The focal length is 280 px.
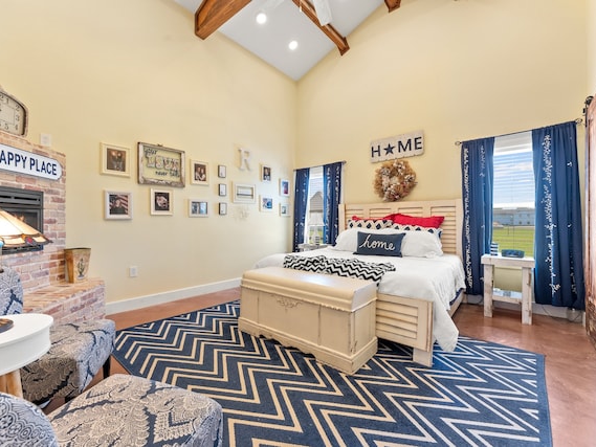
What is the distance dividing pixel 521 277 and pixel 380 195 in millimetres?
1952

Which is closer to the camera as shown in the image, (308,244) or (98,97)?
(98,97)

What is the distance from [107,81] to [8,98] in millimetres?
1134

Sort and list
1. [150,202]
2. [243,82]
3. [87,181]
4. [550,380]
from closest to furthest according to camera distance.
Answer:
[550,380] < [87,181] < [150,202] < [243,82]

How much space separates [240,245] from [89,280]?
2149mm

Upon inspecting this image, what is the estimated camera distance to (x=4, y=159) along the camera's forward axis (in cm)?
195

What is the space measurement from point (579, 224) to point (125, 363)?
4409 mm

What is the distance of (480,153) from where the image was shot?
356 cm

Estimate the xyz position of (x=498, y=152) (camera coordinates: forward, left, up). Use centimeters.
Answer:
(355, -243, 87)

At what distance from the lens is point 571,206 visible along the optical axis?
3.06 metres

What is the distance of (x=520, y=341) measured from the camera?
2.58 metres

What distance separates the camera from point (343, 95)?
4.82 m

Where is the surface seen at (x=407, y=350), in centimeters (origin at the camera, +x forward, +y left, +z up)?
(235, -90, -105)

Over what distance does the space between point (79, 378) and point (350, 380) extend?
158cm

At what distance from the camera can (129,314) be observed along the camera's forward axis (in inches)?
119

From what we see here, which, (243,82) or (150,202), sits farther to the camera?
(243,82)

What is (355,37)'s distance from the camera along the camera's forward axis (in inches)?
184

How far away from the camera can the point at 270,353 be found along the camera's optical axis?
7.35 ft

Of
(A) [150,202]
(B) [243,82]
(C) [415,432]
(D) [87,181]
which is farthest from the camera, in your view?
(B) [243,82]

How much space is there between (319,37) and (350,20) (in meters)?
0.52

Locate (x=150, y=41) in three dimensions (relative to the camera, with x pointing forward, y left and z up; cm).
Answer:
(331, 181, 223)

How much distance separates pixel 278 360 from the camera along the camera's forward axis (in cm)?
213

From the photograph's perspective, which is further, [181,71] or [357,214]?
[357,214]
